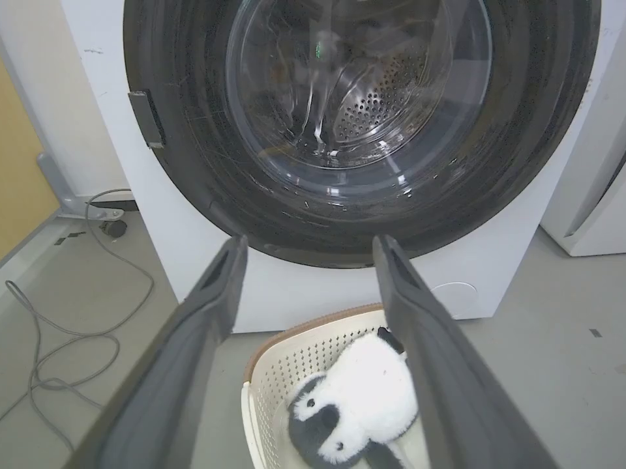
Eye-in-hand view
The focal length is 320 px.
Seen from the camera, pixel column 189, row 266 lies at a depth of 52 cm.
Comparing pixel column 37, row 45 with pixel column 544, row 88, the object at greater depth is pixel column 37, row 45.
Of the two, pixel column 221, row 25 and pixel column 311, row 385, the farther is pixel column 311, row 385.
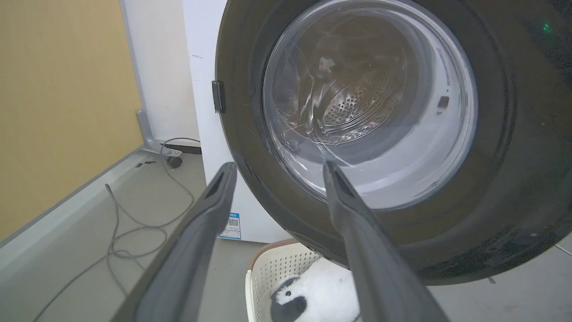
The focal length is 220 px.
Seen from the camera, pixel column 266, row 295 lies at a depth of 52 cm.
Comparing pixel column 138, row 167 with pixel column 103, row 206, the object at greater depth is pixel column 138, row 167.
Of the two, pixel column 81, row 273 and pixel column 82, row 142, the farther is pixel column 82, row 142.
